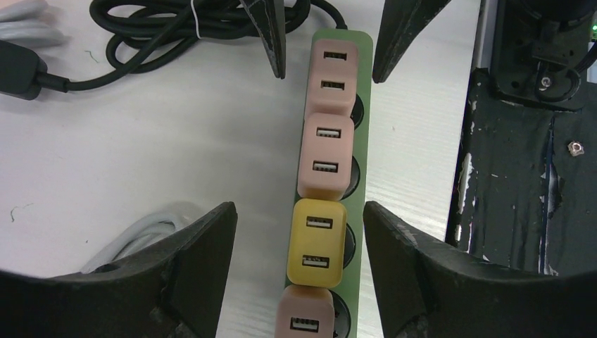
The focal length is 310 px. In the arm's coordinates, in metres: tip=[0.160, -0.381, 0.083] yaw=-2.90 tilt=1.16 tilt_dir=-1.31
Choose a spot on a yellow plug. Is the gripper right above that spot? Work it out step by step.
Yellow plug: at (317, 232)
Going straight down, the gripper lands at: (299, 208)
Error right in the picture ~ 0.009 m
Error up in the picture ~ -0.011 m
Picture right, in the arm's axes = (cos(yaw), sin(yaw)) = (cos(-2.90), sin(-2.90)) = (-0.971, -0.239)
Picture up, in the arm's axes = (-sin(yaw), cos(yaw)) = (0.239, -0.971)
Move = error right * picture right + error up * picture up = 0.009 * (-0.971, -0.239) + (-0.011) * (0.239, -0.971) = (-0.011, 0.009) m
Target = tip + move = (0.160, -0.381) + (-0.011, 0.009) = (0.149, -0.372) m
Length of the move = sqrt((-0.011)**2 + 0.009**2) = 0.014 m
Lined up (within 0.02 m)? 0.014 < 0.02, so yes
